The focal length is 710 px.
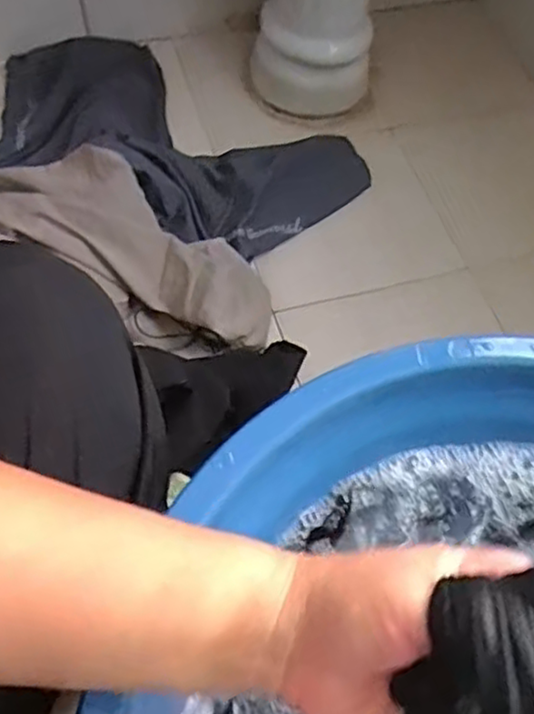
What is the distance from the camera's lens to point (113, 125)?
3.497ft

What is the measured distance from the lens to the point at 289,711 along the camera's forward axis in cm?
39.6

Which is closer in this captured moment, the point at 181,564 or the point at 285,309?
the point at 181,564

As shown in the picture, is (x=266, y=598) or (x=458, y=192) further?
(x=458, y=192)

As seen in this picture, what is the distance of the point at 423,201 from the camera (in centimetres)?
108.7

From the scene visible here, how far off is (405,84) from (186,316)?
0.659 meters

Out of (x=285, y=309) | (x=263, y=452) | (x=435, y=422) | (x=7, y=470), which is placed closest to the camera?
(x=7, y=470)

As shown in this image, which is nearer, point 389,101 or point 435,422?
point 435,422

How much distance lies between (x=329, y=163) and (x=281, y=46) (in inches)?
7.99

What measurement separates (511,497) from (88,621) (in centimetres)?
32.3

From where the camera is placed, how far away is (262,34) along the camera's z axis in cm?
107.0

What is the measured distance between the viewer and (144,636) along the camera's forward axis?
0.887ft

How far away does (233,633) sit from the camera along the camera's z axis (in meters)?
0.271

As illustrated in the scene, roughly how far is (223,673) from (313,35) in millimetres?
1003

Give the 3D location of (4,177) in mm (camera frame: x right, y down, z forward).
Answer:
(-371, -257, 1017)

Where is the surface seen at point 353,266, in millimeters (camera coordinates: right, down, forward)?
(129, -134, 1027)

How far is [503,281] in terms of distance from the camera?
1.044 meters

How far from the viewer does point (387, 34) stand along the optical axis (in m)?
1.328

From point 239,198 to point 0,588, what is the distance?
0.793 m

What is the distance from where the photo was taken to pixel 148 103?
105.8 centimetres

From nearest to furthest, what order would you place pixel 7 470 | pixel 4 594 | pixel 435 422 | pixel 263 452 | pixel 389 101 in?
pixel 4 594, pixel 7 470, pixel 263 452, pixel 435 422, pixel 389 101

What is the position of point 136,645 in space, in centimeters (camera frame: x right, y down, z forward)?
(-4.8, 10.7, 27.1)

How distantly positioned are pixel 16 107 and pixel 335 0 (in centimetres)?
52.3
